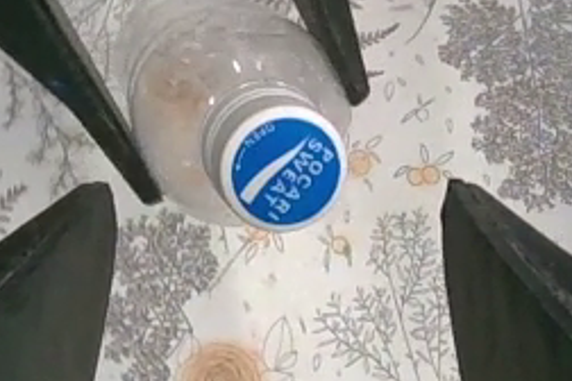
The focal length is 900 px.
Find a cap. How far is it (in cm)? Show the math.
Position in the image: (273, 150)
Edges: (275, 89), (275, 230)
Apparent size = 230 - 89 = 141 px
Real size ≈ 3.2 cm
Depth = focal length × real size / apparent size = 900 × 3.2 / 141 = 20.4 cm
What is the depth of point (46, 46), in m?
0.213
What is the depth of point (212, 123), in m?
0.214
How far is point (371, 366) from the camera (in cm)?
42.9
